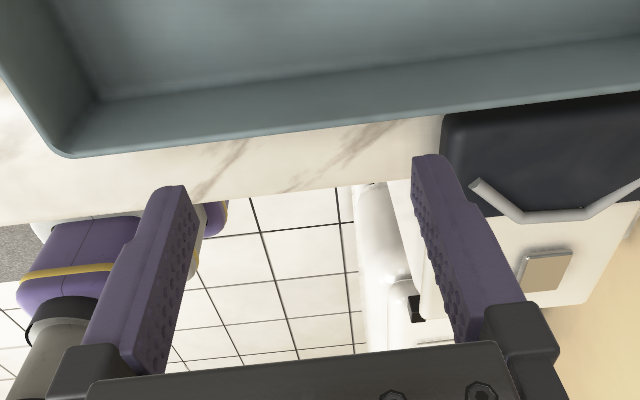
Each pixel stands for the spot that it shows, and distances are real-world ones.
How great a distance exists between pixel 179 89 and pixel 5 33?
0.07 metres

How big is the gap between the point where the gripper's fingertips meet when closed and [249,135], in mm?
50

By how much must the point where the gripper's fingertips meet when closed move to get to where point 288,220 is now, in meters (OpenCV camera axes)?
(-0.109, 0.078, 1.381)

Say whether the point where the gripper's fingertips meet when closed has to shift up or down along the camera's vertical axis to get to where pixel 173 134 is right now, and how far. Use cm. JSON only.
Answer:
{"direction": "up", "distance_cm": 2.4}

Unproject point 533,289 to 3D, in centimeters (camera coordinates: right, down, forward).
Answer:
(28.7, 12.0, 55.5)

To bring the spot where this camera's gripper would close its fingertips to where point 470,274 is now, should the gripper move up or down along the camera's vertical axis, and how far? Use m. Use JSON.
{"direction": "down", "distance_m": 0.019}

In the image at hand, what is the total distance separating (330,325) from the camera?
2007 mm

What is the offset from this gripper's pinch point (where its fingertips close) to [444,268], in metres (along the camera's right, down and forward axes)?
(0.035, 0.019, -0.034)

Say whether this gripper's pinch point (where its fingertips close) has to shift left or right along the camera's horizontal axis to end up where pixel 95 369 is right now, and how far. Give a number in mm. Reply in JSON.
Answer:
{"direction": "left", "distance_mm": 37}

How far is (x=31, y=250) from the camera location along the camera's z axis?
4.982 ft

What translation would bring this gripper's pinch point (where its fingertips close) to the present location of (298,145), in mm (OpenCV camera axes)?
(-6, -28, 103)

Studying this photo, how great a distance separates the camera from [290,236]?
156.9 cm

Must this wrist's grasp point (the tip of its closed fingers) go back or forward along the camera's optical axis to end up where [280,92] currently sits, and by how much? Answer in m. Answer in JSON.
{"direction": "forward", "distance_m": 0.058}

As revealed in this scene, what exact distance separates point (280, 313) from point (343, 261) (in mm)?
455

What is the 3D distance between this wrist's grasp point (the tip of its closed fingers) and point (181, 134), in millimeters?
70

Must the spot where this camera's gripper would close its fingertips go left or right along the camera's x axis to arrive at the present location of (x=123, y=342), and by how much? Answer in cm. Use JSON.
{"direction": "left", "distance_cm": 3.5}

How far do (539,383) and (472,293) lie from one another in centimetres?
2.0

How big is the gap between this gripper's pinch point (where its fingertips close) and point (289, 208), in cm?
134.5

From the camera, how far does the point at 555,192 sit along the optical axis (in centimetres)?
23.3

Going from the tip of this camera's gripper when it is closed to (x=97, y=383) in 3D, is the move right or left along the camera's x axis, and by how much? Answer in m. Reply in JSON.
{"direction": "left", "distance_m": 0.031}
